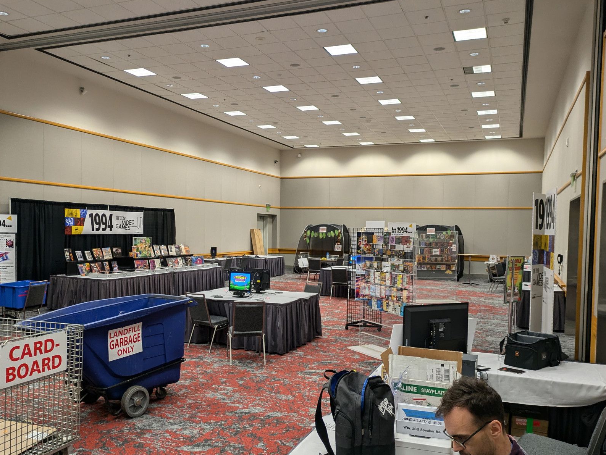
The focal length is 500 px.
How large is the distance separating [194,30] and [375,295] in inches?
207

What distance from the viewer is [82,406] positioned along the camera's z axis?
4.71m

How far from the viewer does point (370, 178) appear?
2059 cm

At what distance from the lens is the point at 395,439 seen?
2317 mm

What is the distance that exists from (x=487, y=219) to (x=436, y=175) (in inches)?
101

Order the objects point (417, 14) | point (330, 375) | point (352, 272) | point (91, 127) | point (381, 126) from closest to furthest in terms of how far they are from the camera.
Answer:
point (330, 375), point (417, 14), point (352, 272), point (91, 127), point (381, 126)

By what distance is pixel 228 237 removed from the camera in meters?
17.6

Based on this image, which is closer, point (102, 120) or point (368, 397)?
point (368, 397)

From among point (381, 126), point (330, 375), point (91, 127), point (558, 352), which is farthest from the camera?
point (381, 126)

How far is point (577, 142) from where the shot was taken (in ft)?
22.6

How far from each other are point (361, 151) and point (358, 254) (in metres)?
12.8

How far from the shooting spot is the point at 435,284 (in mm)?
16107

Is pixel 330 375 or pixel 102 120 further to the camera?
pixel 102 120

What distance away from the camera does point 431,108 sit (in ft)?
44.8

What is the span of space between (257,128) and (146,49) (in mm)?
8064

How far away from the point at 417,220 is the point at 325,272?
7901 millimetres

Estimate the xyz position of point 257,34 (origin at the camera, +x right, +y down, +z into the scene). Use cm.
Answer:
(-77, -323, 845)

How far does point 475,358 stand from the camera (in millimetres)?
3593

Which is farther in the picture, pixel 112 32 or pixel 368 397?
pixel 112 32

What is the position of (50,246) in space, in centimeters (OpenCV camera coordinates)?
(-540, 40, 1047)

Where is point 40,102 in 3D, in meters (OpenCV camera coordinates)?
(-5.57, -2.65, 10.53)

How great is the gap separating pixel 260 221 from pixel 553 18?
14.4m

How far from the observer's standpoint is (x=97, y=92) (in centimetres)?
1207
